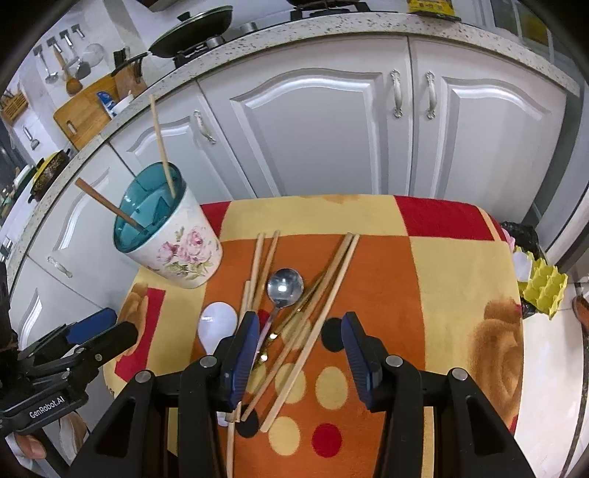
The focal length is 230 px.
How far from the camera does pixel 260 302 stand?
0.824 feet

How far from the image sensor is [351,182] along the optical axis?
0.555 meters

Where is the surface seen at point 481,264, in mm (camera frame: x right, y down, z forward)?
(212, 5, 198)

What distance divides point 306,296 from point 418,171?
45.0 cm

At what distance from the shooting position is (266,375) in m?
0.205

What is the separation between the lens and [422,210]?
0.850 feet

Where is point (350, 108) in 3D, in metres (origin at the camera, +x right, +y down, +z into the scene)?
(0.109, -0.312, 0.379)

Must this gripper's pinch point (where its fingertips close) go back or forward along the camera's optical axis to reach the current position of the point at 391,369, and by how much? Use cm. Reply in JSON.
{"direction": "back", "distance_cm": 5.6}

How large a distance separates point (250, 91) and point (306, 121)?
0.464 ft

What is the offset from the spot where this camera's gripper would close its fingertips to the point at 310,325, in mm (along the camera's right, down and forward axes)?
(12, 28, 94)

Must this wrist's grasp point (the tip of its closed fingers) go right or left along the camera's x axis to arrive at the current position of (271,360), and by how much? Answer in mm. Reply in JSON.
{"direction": "left", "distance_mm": 27}

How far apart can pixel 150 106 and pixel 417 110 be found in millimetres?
643

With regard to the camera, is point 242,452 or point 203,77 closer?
point 242,452

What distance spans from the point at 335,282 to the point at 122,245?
25.4 cm

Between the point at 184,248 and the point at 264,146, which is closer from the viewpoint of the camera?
the point at 184,248

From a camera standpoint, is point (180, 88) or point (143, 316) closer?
point (143, 316)

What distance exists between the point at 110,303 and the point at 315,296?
75.9 centimetres

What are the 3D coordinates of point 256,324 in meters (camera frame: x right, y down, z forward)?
(-0.021, 0.033, 0.114)

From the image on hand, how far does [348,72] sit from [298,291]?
15.92 inches

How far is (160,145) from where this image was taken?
21.1 cm

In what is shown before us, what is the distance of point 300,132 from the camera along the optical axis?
45.4 cm

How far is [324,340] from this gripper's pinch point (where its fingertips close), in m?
0.094

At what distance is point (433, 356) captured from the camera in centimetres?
17.1

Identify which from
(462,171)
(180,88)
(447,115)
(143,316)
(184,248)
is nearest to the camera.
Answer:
(184,248)

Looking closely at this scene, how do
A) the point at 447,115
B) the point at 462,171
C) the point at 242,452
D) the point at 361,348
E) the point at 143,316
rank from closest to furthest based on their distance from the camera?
1. the point at 361,348
2. the point at 242,452
3. the point at 143,316
4. the point at 447,115
5. the point at 462,171

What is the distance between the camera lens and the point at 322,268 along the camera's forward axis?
0.255 metres

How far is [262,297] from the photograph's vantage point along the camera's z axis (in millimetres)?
255
